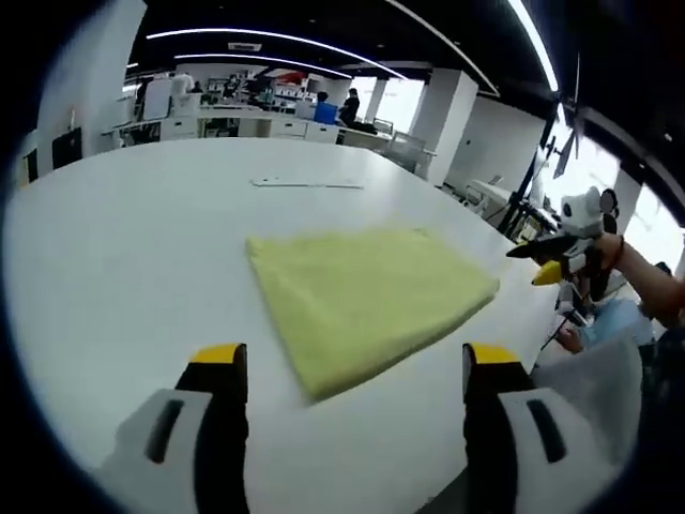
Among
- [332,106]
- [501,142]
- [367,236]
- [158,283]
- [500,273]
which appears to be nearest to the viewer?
[158,283]

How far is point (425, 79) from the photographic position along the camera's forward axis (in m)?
3.987

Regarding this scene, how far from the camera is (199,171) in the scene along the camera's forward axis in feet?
1.488

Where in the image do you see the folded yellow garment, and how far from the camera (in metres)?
[364, 300], 0.264 metres

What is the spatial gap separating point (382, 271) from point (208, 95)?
227.37 inches

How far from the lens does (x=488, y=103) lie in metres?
3.515

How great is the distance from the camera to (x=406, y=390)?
182mm

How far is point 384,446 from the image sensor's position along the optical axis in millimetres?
133

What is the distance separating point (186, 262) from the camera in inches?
9.09

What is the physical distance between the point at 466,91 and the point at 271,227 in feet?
15.819

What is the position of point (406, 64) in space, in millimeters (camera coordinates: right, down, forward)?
(1271, -4443, 3854)

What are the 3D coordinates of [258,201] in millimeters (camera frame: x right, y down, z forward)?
(-179, -98, 399)

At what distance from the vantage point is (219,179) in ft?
1.451

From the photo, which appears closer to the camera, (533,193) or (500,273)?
(500,273)

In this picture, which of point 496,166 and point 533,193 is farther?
point 496,166

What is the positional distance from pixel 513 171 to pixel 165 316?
5.139 meters

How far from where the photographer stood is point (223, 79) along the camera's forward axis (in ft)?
12.054

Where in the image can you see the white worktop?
[119, 246]

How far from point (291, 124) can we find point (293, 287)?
235.3 centimetres
